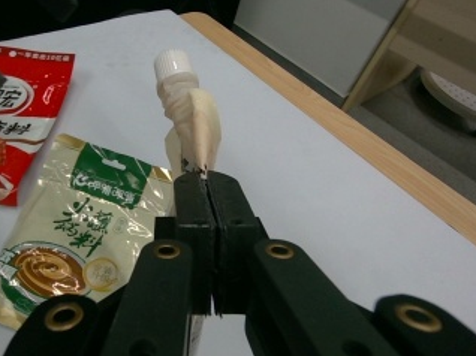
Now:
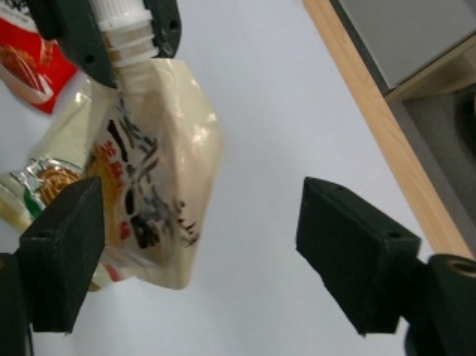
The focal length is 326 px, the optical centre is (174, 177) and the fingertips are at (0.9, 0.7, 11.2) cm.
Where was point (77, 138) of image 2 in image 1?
[44, 217]
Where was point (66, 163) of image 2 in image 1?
[38, 243]
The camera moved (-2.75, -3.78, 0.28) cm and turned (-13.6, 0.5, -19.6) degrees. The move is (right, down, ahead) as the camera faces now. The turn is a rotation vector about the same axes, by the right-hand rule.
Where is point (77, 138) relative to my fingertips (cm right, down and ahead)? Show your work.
In image 1: (44, 217)
Lens distortion: small
Corrected for the turn = (44, 217) rotated by (13.6, -0.5, 19.6) degrees = (46, 93)
Shift in y = 93 − 138 = -45 px
Pixels from centre = 93 − 177 = -84 px
Depth = (focal length × move down − pixels from centre × move ahead) / shift = (326 × (-3.78) − (-84) × 0.28) / (-45) = (-1232.28 − (-23.52)) / (-45) = -1208.76 / (-45) = 26.9 cm
Right of the camera = (x − centre x) × depth / focal length = (77 − 174) × 26.9 / 326 = -8.0 cm
Down from the camera = (y − centre y) × depth / focal length = (138 − 177) × 26.9 / 326 = -3.2 cm
Offset = (right, down, depth) − fingertips = (-8.0, -3.2, 26.9) − (0.9, 0.7, 11.2) = (-8.9, -3.9, 15.7) cm
Is that point where the fingertips would close? no
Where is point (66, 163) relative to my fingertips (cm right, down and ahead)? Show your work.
In image 1: (38, 243)
Lens distortion: small
Corrected for the turn = (38, 243) rotated by (13.6, -0.5, 19.6) degrees = (34, 117)
Shift in y = 117 − 163 = -46 px
Pixels from centre = 117 − 177 = -60 px
Depth = (focal length × move down − pixels from centre × move ahead) / shift = (326 × (-3.78) − (-60) × 0.28) / (-46) = (-1232.28 − (-16.8)) / (-46) = -1215.48 / (-46) = 26.4 cm
Right of the camera = (x − centre x) × depth / focal length = (66 − 174) × 26.4 / 326 = -8.7 cm
Down from the camera = (y − centre y) × depth / focal length = (163 − 177) × 26.4 / 326 = -1.1 cm
Offset = (right, down, depth) − fingertips = (-8.7, -1.1, 26.4) − (0.9, 0.7, 11.2) = (-9.6, -1.8, 15.2) cm
Is that point where the fingertips would close? no
